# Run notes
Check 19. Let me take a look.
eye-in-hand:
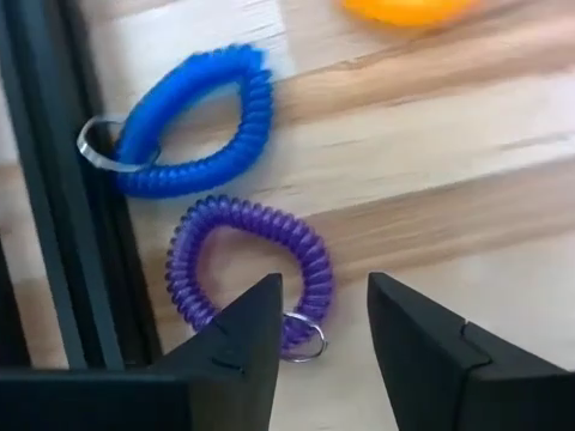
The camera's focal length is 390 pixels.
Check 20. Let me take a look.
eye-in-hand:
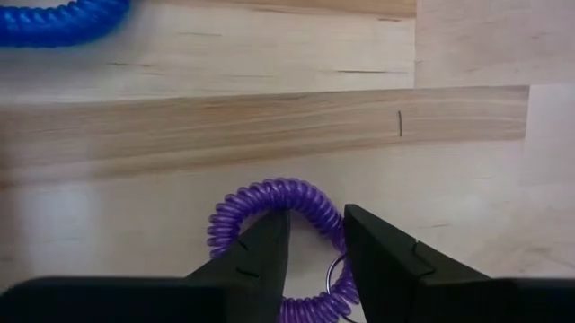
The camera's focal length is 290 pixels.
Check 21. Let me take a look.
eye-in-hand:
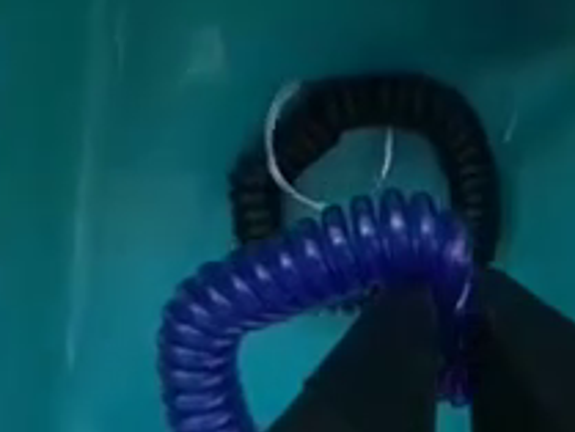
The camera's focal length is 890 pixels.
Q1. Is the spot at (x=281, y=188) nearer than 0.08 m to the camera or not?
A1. No.

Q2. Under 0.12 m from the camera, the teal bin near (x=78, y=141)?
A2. No.

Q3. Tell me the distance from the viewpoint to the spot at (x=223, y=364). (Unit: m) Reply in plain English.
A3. Its depth is about 0.120 m.

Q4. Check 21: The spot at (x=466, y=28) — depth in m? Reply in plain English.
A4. Approximately 0.155 m.

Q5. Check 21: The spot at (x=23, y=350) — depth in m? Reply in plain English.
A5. It's about 0.170 m away.

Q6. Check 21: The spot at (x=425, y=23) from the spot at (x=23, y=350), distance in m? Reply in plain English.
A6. About 0.094 m, straight-line.

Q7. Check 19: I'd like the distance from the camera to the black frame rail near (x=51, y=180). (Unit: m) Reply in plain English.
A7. Maybe 0.118 m.

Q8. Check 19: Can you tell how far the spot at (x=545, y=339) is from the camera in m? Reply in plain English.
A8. The camera is 0.112 m from the spot at (x=545, y=339).

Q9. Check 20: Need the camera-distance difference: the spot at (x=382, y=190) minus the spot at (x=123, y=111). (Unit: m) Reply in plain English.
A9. Around 0.020 m deeper.

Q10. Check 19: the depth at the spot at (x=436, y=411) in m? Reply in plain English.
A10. 0.068 m from the camera.

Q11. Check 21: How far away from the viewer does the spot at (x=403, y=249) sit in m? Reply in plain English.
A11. That's 0.108 m.

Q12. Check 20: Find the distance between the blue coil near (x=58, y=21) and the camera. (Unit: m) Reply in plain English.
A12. The camera is 0.079 m from the blue coil near (x=58, y=21).

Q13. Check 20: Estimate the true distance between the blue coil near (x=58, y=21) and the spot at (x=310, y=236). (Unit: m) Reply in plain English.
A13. Approximately 0.103 m.

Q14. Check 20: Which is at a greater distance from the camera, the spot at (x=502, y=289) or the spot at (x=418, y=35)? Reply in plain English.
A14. The spot at (x=418, y=35) is further away.

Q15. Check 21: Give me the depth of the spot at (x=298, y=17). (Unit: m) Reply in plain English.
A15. 0.155 m, roughly.

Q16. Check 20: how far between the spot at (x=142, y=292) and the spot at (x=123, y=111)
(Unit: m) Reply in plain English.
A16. Estimated: 0.076 m.

